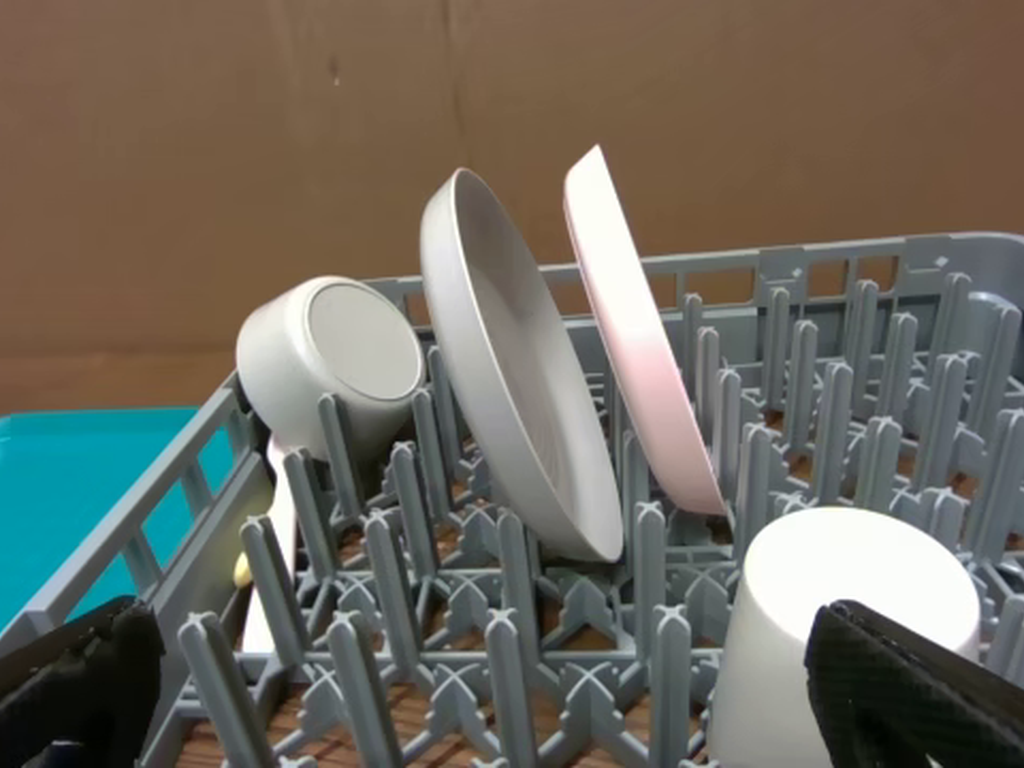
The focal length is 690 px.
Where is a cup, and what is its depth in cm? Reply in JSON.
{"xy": [325, 340], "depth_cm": 38.5}
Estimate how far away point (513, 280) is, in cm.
36.3
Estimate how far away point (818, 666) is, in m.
0.09
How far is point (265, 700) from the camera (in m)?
0.30
